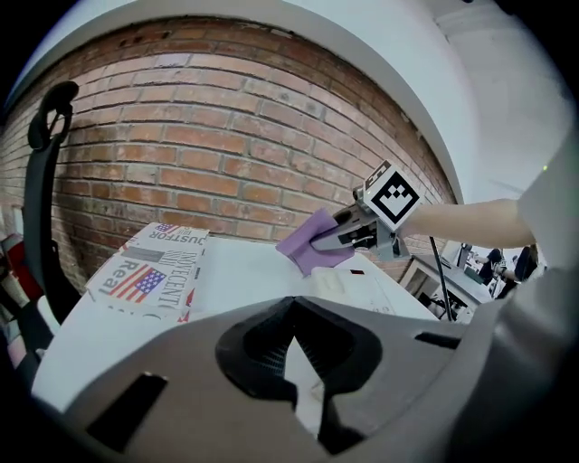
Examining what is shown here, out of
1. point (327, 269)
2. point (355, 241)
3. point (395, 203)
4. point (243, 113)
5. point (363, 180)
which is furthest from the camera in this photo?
point (363, 180)

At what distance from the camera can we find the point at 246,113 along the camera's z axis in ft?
0.948

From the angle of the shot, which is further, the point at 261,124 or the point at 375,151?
the point at 375,151

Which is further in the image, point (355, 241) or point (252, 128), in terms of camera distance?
point (252, 128)

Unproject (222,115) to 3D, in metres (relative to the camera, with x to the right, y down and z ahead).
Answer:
(-0.180, -0.303, 0.272)

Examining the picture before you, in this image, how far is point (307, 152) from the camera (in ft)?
1.247

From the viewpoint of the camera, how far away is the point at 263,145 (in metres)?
0.338

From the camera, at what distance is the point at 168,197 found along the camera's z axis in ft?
1.000

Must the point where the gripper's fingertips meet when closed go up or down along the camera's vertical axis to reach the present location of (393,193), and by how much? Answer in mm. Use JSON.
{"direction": "up", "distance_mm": 102}

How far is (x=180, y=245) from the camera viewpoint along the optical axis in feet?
0.806

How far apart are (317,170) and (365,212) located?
0.273m

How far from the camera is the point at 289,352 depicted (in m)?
0.154

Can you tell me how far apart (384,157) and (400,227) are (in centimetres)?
48.1

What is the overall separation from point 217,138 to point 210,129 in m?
0.033

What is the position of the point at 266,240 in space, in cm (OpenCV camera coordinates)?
(-8.2, 3.2, 45.1)

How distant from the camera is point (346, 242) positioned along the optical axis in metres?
0.214

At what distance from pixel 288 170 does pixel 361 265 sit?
0.430m

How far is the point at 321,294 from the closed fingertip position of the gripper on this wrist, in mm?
120

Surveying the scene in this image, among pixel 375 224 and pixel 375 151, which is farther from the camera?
pixel 375 151

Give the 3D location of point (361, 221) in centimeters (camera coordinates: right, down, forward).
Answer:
(10.6, -1.4, 19.3)

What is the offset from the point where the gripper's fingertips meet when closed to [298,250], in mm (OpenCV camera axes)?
(6, -15, 155)

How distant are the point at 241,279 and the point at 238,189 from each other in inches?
9.62

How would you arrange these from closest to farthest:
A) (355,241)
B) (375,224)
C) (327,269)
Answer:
1. (375,224)
2. (355,241)
3. (327,269)

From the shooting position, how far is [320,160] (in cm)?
40.3

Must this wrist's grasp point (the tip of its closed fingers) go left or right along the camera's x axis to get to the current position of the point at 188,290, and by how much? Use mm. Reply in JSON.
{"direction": "left", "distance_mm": 179}

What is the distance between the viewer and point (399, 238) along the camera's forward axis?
19.8cm

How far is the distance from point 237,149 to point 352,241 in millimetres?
357
